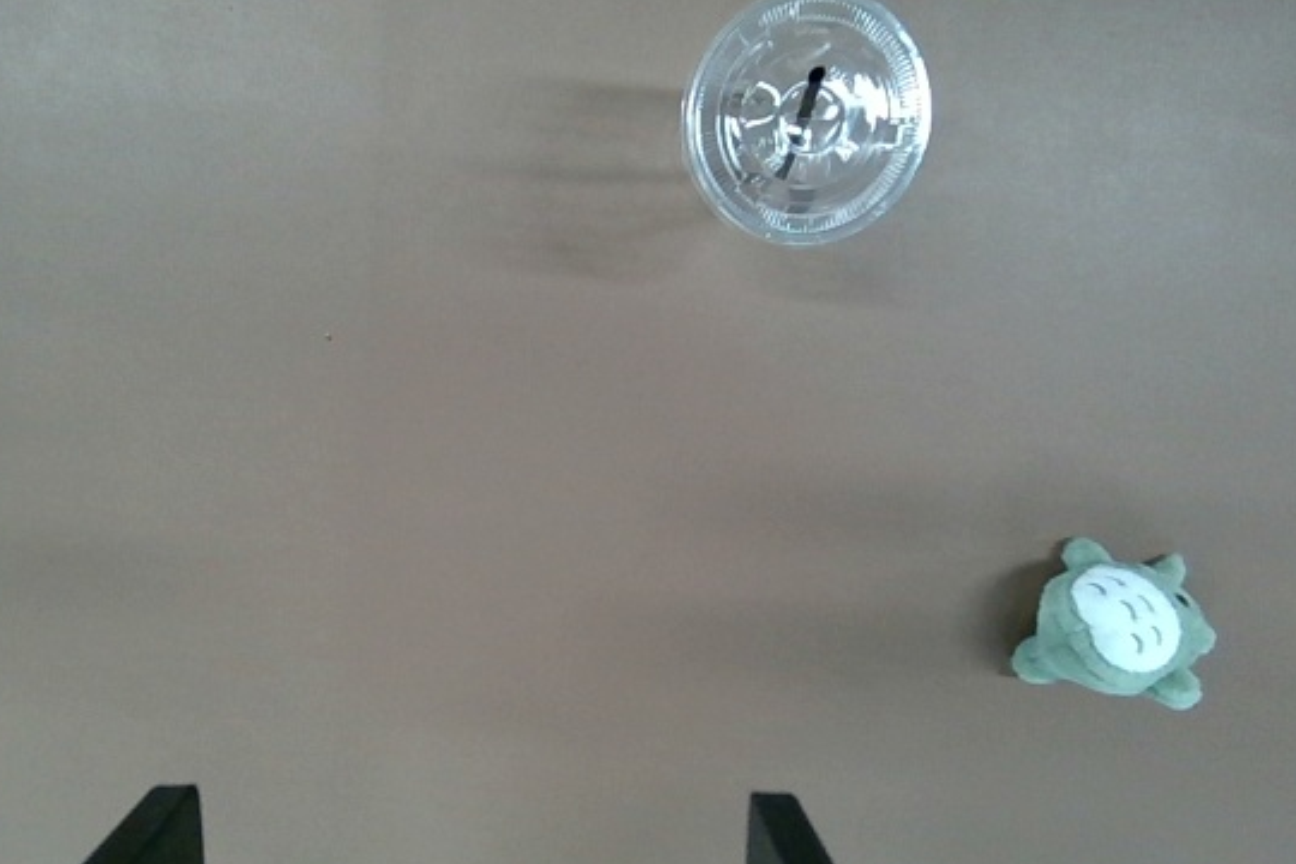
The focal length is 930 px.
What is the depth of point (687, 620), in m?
0.578
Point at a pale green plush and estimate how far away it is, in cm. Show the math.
Pixel: (1119, 627)
Edges: (1106, 691), (1130, 563)
Size in pixels = √((1130 − 1106)² + (691 − 563)²) = 130 px
Actual size ≈ 7.4 cm
Depth = focal length × actual size / size in pixels = 930 × 7.4 / 130 = 52.9 cm
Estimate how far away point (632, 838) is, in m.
0.619
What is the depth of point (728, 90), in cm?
36.6
